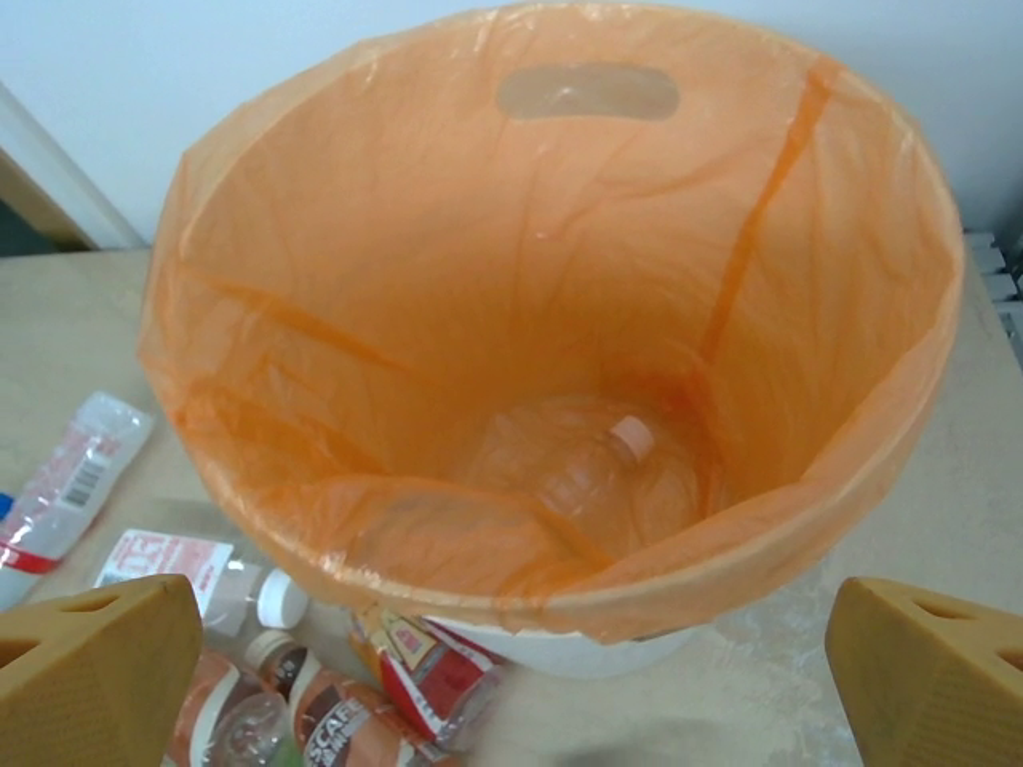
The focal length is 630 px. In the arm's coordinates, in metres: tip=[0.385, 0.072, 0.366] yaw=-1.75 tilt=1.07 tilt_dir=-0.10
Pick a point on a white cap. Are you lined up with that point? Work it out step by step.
White cap: at (633, 437)
Going straight down, the gripper lands at: (597, 756)
Gap right in the image ≈ 0.040 m
Gap up in the image ≈ 0.192 m
Image right, in the arm's axes = (cos(yaw), sin(yaw)) = (cos(-1.75), sin(-1.75)) = (-0.178, -0.984)
Image up, in the arm's axes = (-sin(yaw), cos(yaw)) = (0.984, -0.178)
Move = gap right × image right + gap up × image up = 0.040 × (-0.178, -0.984) + 0.192 × (0.984, -0.178) = (0.182, -0.074) m
Goal = tip + move = (0.385, 0.072) + (0.182, -0.074) = (0.567, -0.002) m
Distance to move = √(0.182² + (-0.074)²) = 0.196 m
Lined up (within 0.02 m)? 0.196 ≥ 0.02, so no
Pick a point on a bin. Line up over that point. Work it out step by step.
Bin: at (721, 568)
Going straight down, the gripper lands at: (597, 756)
Gap right in the image ≈ 0.041 m
Gap up in the image ≈ 0.021 m
Image right, in the arm's axes = (cos(yaw), sin(yaw)) = (cos(-1.75), sin(-1.75)) = (-0.178, -0.984)
Image up, in the arm's axes = (-sin(yaw), cos(yaw)) = (0.984, -0.178)
Move = gap right × image right + gap up × image up = 0.041 × (-0.178, -0.984) + 0.021 × (0.984, -0.178) = (0.013, -0.044) m
Goal = tip + move = (0.385, 0.072) + (0.013, -0.044) = (0.398, 0.028) m
Distance to move = √(0.013² + (-0.044)²) = 0.046 m
Lined up to begin with (within 0.02 m)? 0.046 ≥ 0.02, so no
